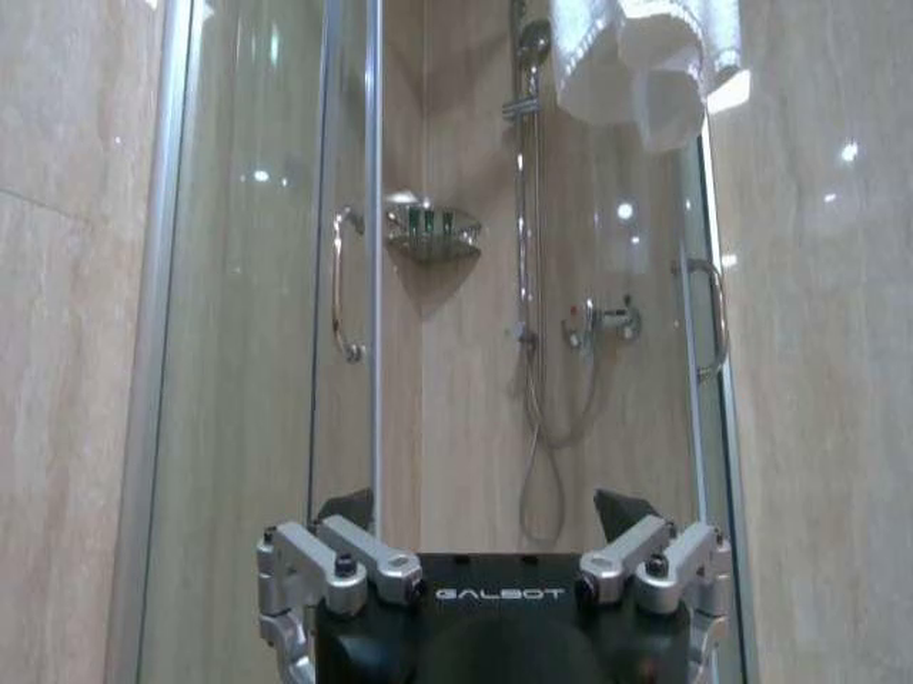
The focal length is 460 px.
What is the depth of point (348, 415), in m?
0.593
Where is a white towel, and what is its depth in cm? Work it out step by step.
Position in the image: (642, 63)
Edge pixels: (557, 76), (731, 76)
Size in the image = 731 - 557 = 174 px
Physical size: about 23.1 cm
Depth = focal length * physical size / size in the image = 460 * 23.1 / 174 = 61.1 cm
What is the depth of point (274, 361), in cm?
64.5
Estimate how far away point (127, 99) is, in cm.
78.9
